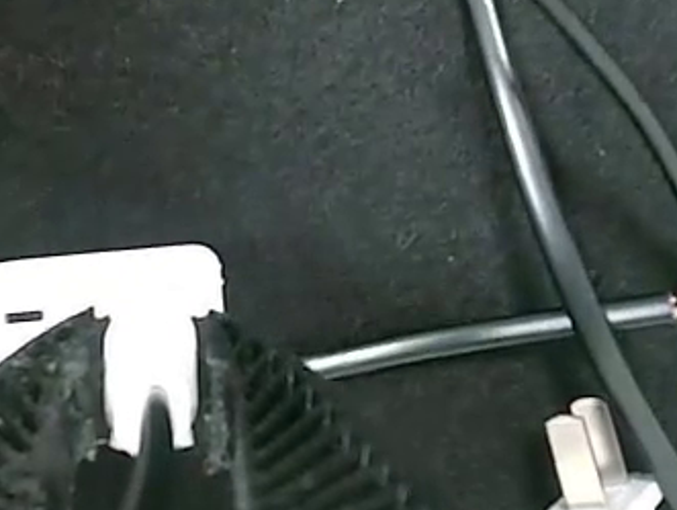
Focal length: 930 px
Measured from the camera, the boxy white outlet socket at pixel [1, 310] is 141 millimeters away.
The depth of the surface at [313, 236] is 161 millimeters.
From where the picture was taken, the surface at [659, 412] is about 177 millimeters away.
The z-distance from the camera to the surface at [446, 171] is 162 millimeters.
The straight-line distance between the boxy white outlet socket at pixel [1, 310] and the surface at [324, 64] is 66 millimeters.
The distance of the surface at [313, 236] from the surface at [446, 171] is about 25 millimeters.
